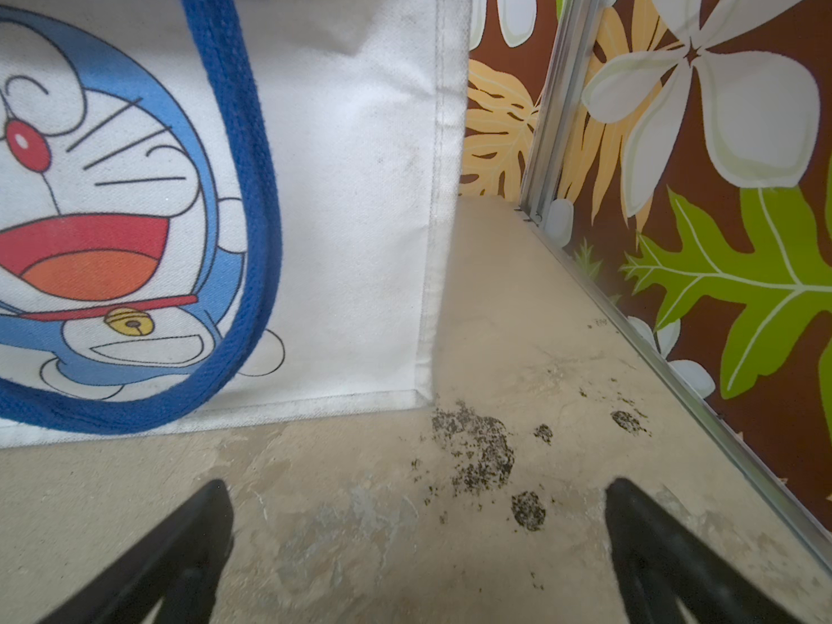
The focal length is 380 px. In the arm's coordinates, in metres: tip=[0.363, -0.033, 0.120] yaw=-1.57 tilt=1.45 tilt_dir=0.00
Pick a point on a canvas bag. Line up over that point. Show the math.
Canvas bag: pixel (90, 236)
Where the gripper would land: below the picture
Offset right in the picture ≈ -0.132 m
Offset up in the picture ≈ 0.082 m
Picture right, in the arm's axes = (cos(yaw), sin(yaw)) = (cos(-1.57), sin(-1.57)) = (0.001, -1.000)
Picture up, in the arm's axes = (-sin(yaw), cos(yaw)) = (1.000, 0.001)
Move = offset right * picture right + offset up * picture up = -0.132 * (0.001, -1.000) + 0.082 * (1.000, 0.001) = (0.082, 0.132) m
Target = tip + move = (0.363, -0.033) + (0.082, 0.132) = (0.445, 0.099) m
Distance to move = sqrt(0.082^2 + 0.132^2) = 0.155 m
Already lined up (within 0.02 m)? 0.155 >= 0.02, so no
